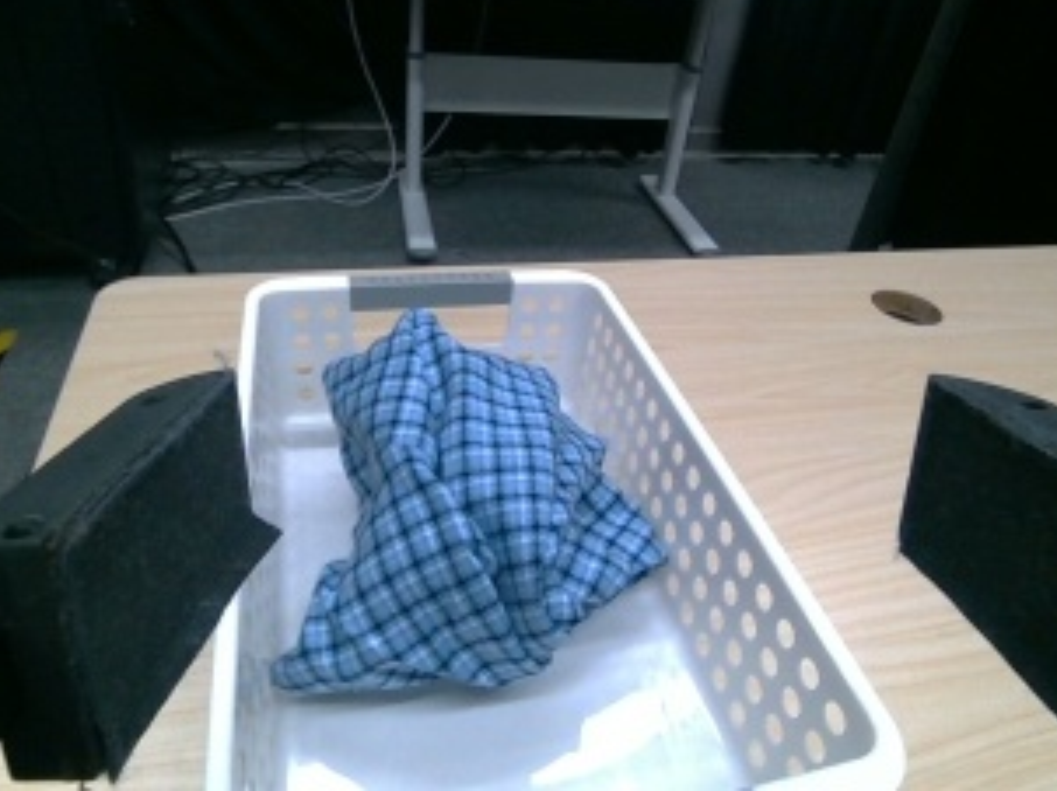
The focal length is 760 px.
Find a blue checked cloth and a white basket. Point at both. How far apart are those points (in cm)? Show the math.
Blue checked cloth: at (505, 540), depth ≈ 23.6 cm
White basket: at (701, 694), depth ≈ 28.1 cm
Difference in the image plane ≈ 9.9 cm
Depth difference = 28.1 − 23.6 = 4.5 cm
Straight-line distance = √(difference in the image plane² + depth difference²) = √(9.9² + 4.5²) = 10.9 cm
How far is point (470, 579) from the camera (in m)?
0.231
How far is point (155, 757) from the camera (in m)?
0.248
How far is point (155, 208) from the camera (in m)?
1.844
